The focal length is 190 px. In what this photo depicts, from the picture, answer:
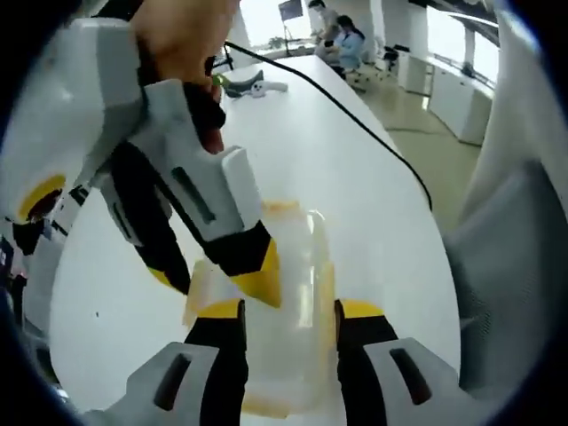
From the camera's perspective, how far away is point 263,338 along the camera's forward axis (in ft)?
0.552

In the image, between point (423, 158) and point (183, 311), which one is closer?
point (183, 311)

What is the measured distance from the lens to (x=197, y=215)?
0.070 metres

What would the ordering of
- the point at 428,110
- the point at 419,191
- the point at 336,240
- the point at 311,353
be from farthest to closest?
the point at 428,110 > the point at 419,191 > the point at 336,240 > the point at 311,353

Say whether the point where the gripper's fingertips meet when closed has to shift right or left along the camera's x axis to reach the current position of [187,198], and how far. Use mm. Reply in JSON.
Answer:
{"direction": "left", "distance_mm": 37}

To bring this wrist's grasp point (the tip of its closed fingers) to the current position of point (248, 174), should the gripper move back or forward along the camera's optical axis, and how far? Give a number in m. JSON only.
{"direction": "back", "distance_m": 0.052}

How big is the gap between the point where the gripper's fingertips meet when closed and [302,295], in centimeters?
8.0

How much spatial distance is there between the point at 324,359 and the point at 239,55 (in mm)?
3978

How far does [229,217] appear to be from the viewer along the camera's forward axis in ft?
0.232

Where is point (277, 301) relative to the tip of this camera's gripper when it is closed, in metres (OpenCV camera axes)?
(-0.005, 0.004, -0.015)

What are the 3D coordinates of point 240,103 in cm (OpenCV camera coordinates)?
(-16.8, -38.9, 56.6)

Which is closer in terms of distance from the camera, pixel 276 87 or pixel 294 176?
pixel 294 176

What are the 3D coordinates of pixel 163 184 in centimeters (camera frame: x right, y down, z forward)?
(-5.0, -1.2, 6.3)

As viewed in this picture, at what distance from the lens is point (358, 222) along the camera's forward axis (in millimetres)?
234

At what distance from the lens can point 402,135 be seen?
161.6 cm

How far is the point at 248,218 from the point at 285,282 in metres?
0.150

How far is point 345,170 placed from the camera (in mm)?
291

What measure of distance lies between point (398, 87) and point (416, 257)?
3895mm

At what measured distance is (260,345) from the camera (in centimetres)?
16.4

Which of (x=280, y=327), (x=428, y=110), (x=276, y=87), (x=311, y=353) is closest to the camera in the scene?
(x=311, y=353)

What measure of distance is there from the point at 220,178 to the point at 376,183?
0.262 meters

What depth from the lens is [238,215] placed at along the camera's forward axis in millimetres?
70

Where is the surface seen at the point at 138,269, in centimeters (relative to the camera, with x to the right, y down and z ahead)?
(-26.1, 9.6, 23.8)

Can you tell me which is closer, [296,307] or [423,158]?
[296,307]

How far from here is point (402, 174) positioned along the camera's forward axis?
0.270 meters

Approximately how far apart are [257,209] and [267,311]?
154 mm
